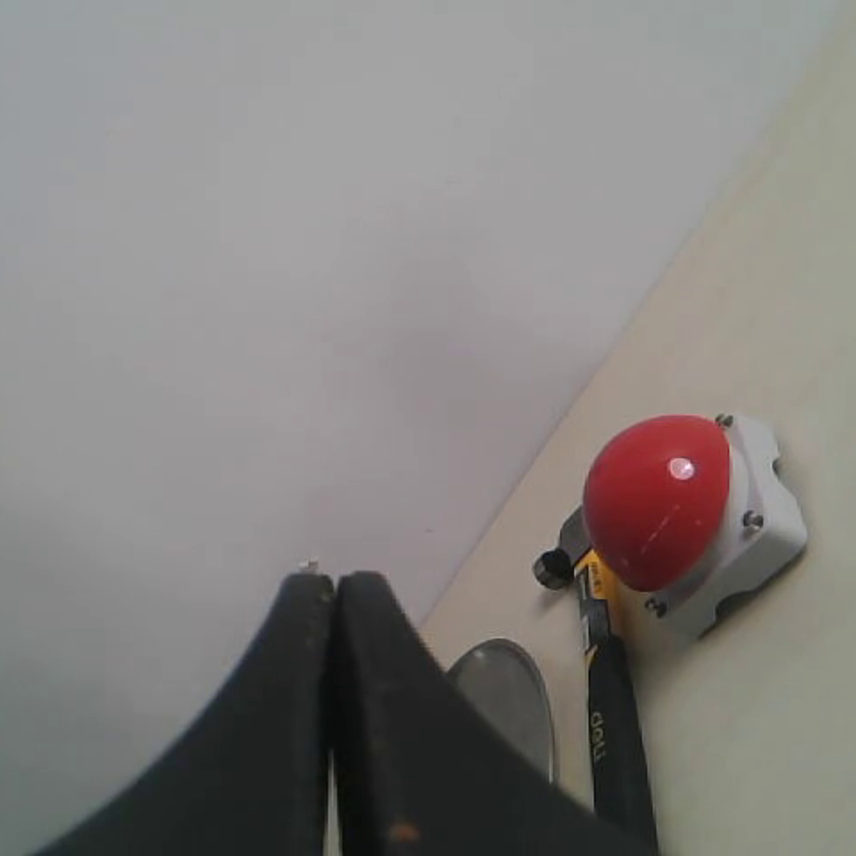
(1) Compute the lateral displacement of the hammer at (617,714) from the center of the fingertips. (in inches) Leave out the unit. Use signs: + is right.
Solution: 5.8
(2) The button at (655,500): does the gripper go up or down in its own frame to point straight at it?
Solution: down
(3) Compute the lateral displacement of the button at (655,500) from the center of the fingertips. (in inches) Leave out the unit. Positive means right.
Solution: 6.1
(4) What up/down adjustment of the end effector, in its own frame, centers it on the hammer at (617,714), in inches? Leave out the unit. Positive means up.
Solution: -9.1
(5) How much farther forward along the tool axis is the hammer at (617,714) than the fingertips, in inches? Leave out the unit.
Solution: 10.1
